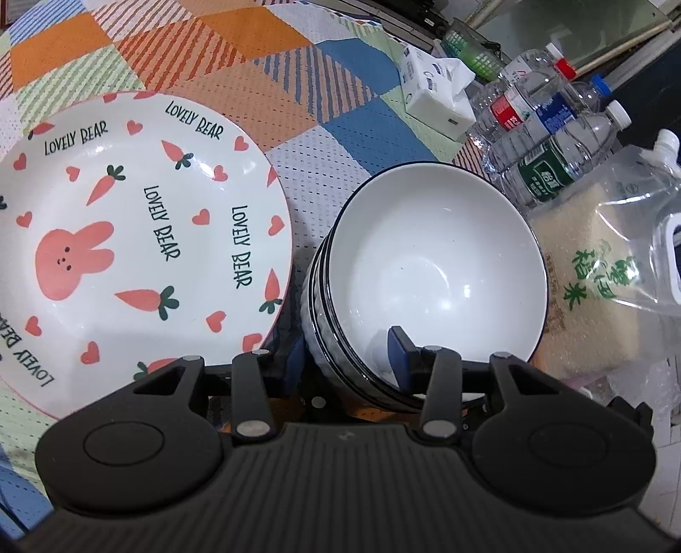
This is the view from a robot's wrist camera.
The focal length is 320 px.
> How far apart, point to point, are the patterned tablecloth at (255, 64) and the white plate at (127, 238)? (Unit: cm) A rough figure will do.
The distance is about 25 cm.
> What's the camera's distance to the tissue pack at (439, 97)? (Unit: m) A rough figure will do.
Depth: 0.35 m.
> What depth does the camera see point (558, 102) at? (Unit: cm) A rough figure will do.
30 cm or so.
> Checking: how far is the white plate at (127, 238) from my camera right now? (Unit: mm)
The white plate at (127, 238) sits about 151 mm away.
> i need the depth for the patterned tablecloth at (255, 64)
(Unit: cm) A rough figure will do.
Roughly 29 cm from the viewpoint.
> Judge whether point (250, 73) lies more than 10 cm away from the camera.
yes
